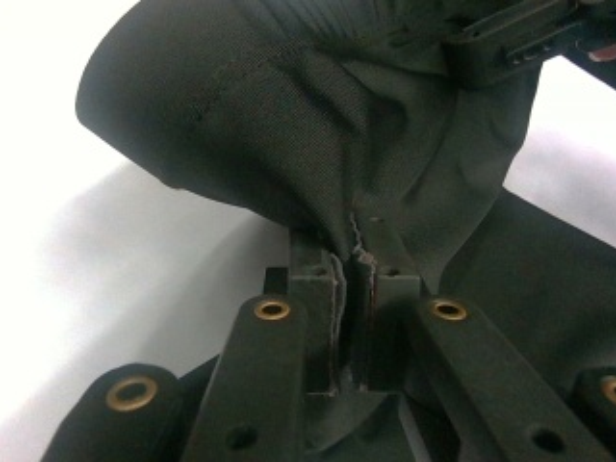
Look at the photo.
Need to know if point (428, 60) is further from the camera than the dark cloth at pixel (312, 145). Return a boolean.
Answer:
True
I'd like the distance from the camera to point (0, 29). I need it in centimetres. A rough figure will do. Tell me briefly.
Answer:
It's 22 centimetres away.
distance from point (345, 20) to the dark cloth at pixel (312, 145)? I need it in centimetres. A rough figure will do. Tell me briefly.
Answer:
Straight line: 4 centimetres.
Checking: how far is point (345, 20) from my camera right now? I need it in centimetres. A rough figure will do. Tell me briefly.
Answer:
Around 11 centimetres.
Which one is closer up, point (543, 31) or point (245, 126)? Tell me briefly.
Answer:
Should be point (245, 126).
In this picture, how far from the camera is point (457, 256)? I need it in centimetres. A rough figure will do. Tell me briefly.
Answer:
Estimated at 22 centimetres.
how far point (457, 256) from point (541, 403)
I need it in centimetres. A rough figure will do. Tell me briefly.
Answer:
It's about 17 centimetres.
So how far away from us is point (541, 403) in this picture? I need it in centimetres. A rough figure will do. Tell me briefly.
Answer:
5 centimetres from the camera.
